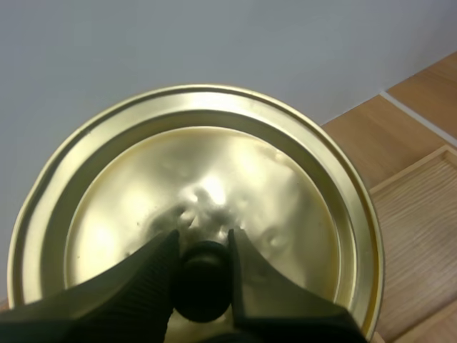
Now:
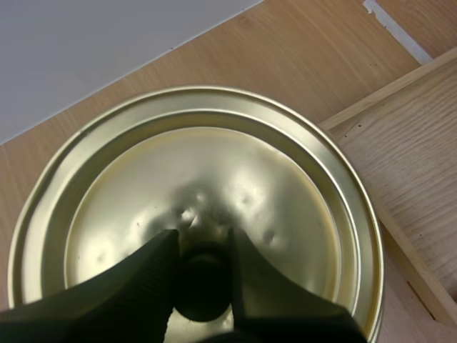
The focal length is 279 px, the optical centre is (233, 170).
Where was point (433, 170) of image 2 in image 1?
hidden
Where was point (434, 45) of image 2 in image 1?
[371, 180]
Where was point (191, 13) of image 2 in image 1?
hidden
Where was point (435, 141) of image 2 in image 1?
hidden
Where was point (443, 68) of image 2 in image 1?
[373, 196]
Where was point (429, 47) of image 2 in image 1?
[369, 181]
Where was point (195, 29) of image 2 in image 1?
hidden
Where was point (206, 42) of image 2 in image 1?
hidden
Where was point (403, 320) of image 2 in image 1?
out of view
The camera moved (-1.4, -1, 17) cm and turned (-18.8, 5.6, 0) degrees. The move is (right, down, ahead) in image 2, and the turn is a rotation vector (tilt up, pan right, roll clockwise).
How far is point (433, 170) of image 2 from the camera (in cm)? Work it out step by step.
Same point in image 1: hidden, so can't triangulate
Depth ≈ 21.2 cm
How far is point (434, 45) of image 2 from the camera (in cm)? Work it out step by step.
Same point in image 1: (371, 180)
Lens distortion: small
With the camera's turn undone = (371, 180) rotated by (18.8, -5.6, 0) degrees = (343, 88)
Parallax in x = 343 - 434 = -91 px
Pixels from centre = 343 - 233 = 110 px
Depth = (focal length · move right - pixels from centre · move ahead) / parallax = (279 · (-1.4) - 110 · 17) / (-91) = (-390.6 - 1870) / (-91) = -2260.6 / (-91) = 24.8 cm
